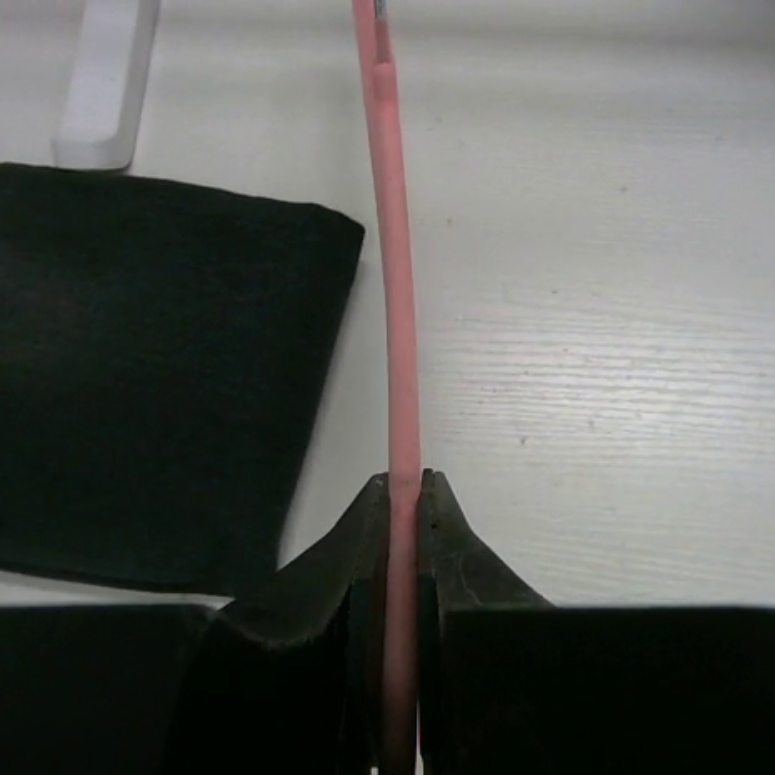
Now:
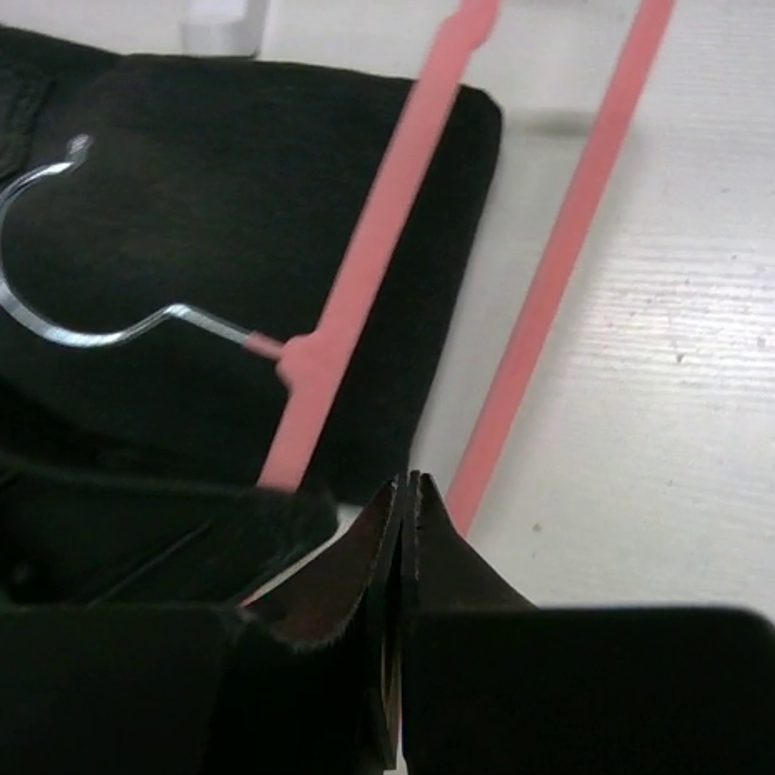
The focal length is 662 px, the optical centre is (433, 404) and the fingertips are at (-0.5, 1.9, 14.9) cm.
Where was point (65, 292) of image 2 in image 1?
out of view
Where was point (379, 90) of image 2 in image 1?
[243, 208]
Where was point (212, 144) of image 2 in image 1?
[82, 253]
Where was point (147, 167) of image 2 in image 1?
[15, 274]
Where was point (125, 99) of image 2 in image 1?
out of view
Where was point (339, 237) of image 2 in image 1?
[207, 342]
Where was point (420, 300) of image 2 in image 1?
[285, 399]
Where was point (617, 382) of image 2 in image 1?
[469, 464]
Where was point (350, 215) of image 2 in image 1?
[218, 322]
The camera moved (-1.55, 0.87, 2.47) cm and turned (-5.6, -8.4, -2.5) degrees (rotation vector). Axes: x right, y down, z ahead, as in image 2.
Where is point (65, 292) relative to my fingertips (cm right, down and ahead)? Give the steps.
In image 1: out of view, so can't triangulate
Depth by eye ~ 28.2 cm
Right of the camera ~ -15.9 cm
Down from the camera ~ -4.8 cm
Offset = (right, down, depth) - fingertips = (-15.9, -4.8, 28.2) - (-0.5, 1.9, 14.9) = (-15.4, -6.7, 13.3) cm
Would the fingertips close on that exact spot? no
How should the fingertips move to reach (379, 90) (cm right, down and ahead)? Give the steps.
In image 1: (243, 208)
Lens distortion: small
With the camera's turn undone = (243, 208) rotated by (5.6, 8.4, 2.5) degrees = (350, 136)
Parallax in y = 136 - 90 = 46 px
Pixels from centre = 136 - 404 = -268 px
Depth = (focal length * move down - pixels from centre * move ahead) / parallax = (662 * 0.87 - (-268) * 2.47) / 46 = (575.94 - (-661.96)) / 46 = 1237.9 / 46 = 26.9 cm
Right of the camera = (x - centre x) * depth / focal length = (379 - 433) * 26.9 / 662 = -2.2 cm
Down from the camera = (y - centre y) * depth / focal length = (90 - 404) * 26.9 / 662 = -12.8 cm
Offset = (right, down, depth) - fingertips = (-2.2, -12.8, 26.9) - (-0.5, 1.9, 14.9) = (-1.7, -14.7, 12.0) cm
Would the fingertips close on that exact spot? no
